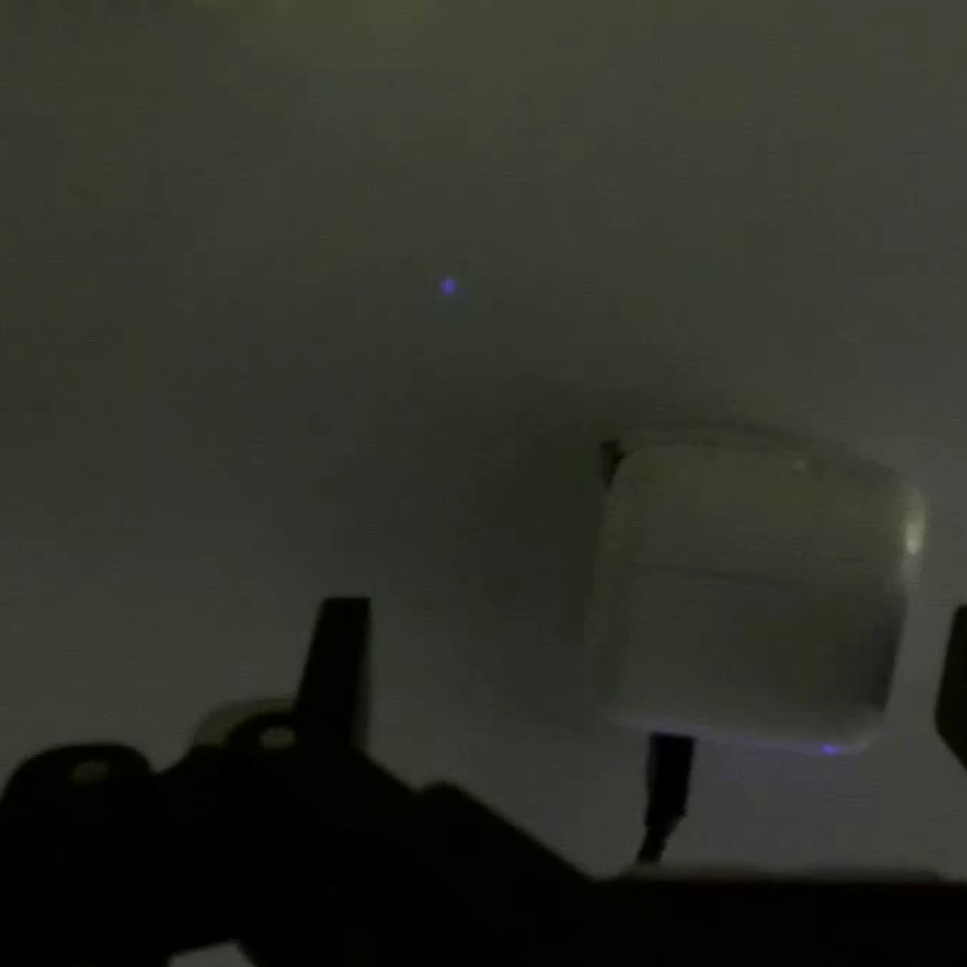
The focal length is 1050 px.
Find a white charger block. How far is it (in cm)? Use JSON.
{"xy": [758, 604], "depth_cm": 15.9}
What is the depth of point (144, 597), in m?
0.198
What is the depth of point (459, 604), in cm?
19.5
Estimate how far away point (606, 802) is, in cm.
20.2
